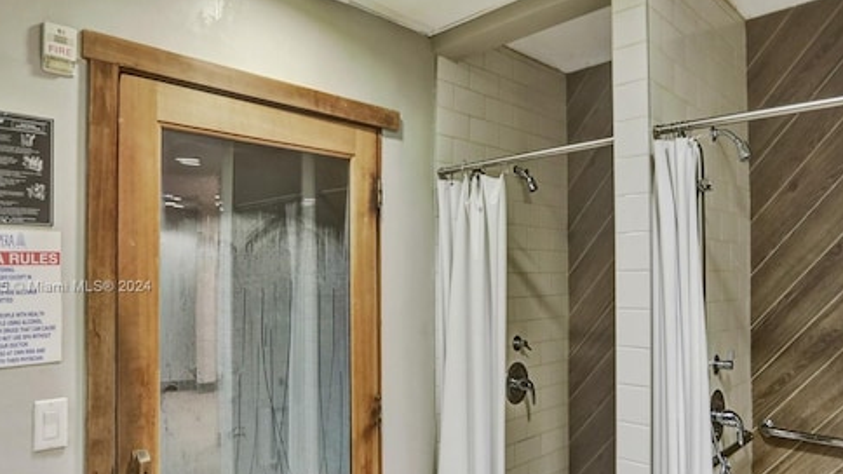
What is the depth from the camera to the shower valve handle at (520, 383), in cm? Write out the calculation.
Opposite edges: (518, 361), (518, 404)
Actual size parallel to the image plane ≈ 22.1 cm
Apparent size = 404 − 361 = 43 px
Focal length ≈ 570 px
Depth = focal length × actual size ÷ apparent size = 570 × 22.1 ÷ 43 = 293.0 cm
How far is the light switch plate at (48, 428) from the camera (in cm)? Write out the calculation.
Opposite edges: (50, 398), (50, 450)
Actual size parallel to the image plane ≈ 13.2 cm
Apparent size = 450 − 398 = 52 px
Depth = focal length × actual size ÷ apparent size = 570 × 13.2 ÷ 52 = 144.7 cm
